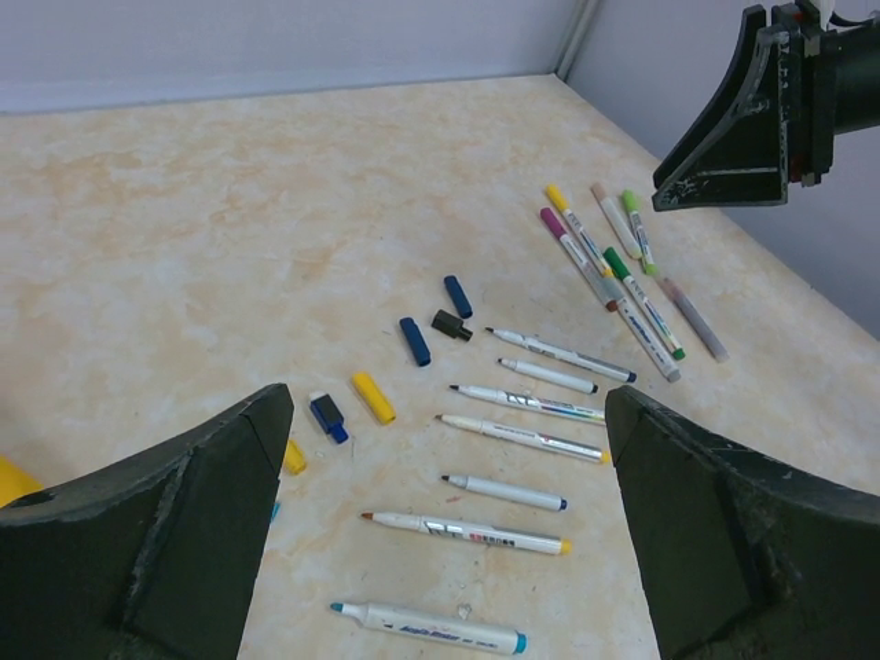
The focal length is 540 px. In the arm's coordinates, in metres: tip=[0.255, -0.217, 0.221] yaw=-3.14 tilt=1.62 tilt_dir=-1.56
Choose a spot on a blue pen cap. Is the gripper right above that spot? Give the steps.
Blue pen cap: pixel (410, 330)
Going straight down, the gripper lands at: (364, 608)
Gap right in the image ≈ 0.011 m
Gap up in the image ≈ 0.200 m
Image right, in the arm's axes = (cos(yaw), sin(yaw)) = (cos(-3.14), sin(-3.14)) = (-1.000, -0.002)
Image up, in the arm's axes = (-sin(yaw), cos(yaw)) = (0.002, -1.000)
Move = gap right * image right + gap up * image up = 0.011 * (-1.000, -0.002) + 0.200 * (0.002, -1.000) = (-0.011, -0.200) m
Goal = tip + move = (0.255, -0.217) + (-0.011, -0.200) = (0.244, -0.417) m
Length of the move = sqrt((-0.011)^2 + (-0.200)^2) = 0.200 m
Lined up (within 0.02 m)? 0.200 >= 0.02, so no
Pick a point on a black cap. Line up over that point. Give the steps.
Black cap: pixel (444, 322)
Going straight down, the gripper lands at: (364, 608)
Gap right in the image ≈ 0.038 m
Gap up in the image ≈ 0.213 m
Image right, in the arm's axes = (cos(yaw), sin(yaw)) = (cos(-3.14), sin(-3.14)) = (-1.000, -0.002)
Image up, in the arm's axes = (-sin(yaw), cos(yaw)) = (0.002, -1.000)
Move = gap right * image right + gap up * image up = 0.038 * (-1.000, -0.002) + 0.213 * (0.002, -1.000) = (-0.038, -0.213) m
Goal = tip + move = (0.255, -0.217) + (-0.038, -0.213) = (0.217, -0.430) m
Length of the move = sqrt((-0.038)^2 + (-0.213)^2) = 0.216 m
Lined up before moving (within 0.02 m)? 0.216 >= 0.02, so no
